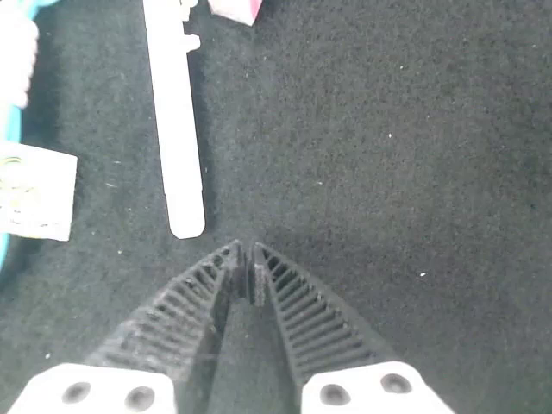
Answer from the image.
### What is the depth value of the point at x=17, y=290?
143 mm

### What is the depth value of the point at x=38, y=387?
73 mm

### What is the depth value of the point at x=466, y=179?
143 mm

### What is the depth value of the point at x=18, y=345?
142 mm

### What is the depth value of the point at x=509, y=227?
144 mm

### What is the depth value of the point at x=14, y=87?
142 mm

